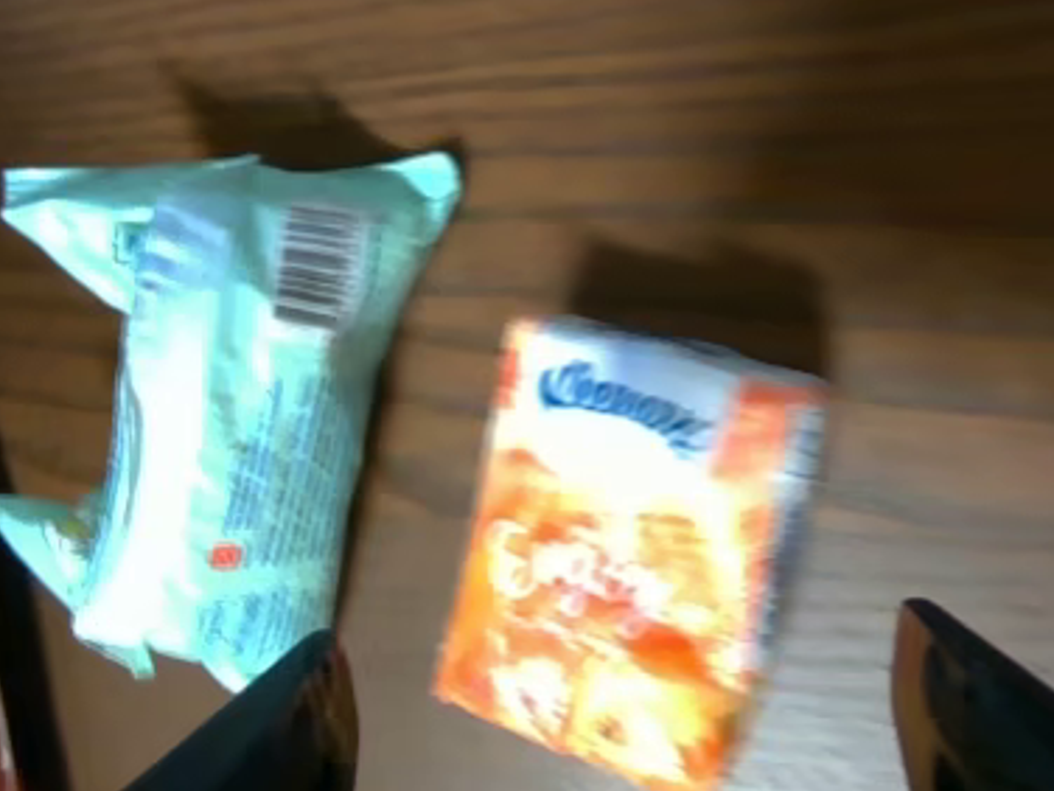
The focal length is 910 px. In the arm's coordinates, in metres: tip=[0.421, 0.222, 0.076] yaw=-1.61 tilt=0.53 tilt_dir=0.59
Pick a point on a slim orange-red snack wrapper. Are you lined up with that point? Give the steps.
Slim orange-red snack wrapper: at (651, 438)
Going straight down, the gripper lands at: (706, 583)
Offset right in the picture ≈ -0.009 m
Offset up in the picture ≈ 0.023 m
Picture right, in the arm's axes = (cos(yaw), sin(yaw)) = (cos(-1.61), sin(-1.61)) = (-0.039, -0.999)
Picture up, in the arm's axes = (-sin(yaw), cos(yaw)) = (0.999, -0.039)
Move = offset right × picture right + offset up × picture up = -0.009 × (-0.039, -0.999) + 0.023 × (0.999, -0.039) = (0.023, 0.008) m
Goal = tip + move = (0.421, 0.222) + (0.023, 0.008) = (0.444, 0.230) m
Length of the move = √(0.023² + 0.008²) = 0.024 m
Lined up (within 0.02 m)? 0.024 ≥ 0.02, so no
